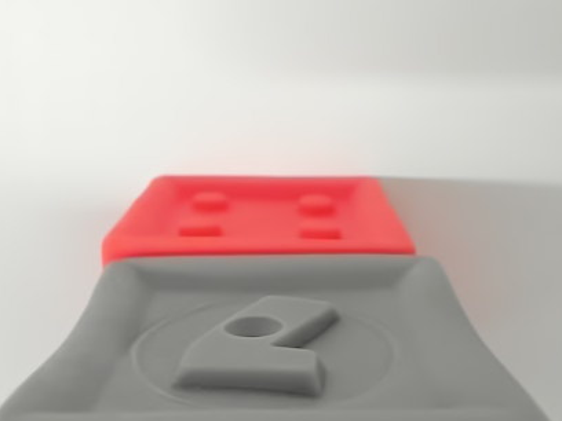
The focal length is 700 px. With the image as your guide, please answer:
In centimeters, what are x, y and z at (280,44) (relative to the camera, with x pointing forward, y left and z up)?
(16.2, 0.0, 3.8)

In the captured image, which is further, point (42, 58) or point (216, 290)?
point (42, 58)

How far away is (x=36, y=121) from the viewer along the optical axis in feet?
0.54

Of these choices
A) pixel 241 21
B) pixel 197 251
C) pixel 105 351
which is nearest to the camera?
pixel 105 351

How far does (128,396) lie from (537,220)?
0.13 metres

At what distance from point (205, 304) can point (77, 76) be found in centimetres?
8.7

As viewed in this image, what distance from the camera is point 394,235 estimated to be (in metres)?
0.13

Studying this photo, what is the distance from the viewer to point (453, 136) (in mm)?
168

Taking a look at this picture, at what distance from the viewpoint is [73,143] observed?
16.7cm

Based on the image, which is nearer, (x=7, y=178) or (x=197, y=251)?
(x=197, y=251)

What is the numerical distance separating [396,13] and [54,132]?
8.4 centimetres

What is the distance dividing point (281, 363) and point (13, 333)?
4.80 inches

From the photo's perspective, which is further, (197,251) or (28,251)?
(28,251)

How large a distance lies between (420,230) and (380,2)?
55 mm

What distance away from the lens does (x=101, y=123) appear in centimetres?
16.6

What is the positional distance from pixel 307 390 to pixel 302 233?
0.191 ft

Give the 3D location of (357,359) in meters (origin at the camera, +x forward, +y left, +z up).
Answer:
(0.083, -0.009, -0.018)

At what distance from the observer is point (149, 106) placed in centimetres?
16.5

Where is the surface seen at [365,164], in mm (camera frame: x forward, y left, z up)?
(169, -20, 11)

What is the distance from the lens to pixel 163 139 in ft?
0.55

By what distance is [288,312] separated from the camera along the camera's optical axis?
91 millimetres

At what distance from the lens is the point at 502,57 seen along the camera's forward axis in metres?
0.16

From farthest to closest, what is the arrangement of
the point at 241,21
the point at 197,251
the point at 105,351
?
the point at 241,21 → the point at 197,251 → the point at 105,351
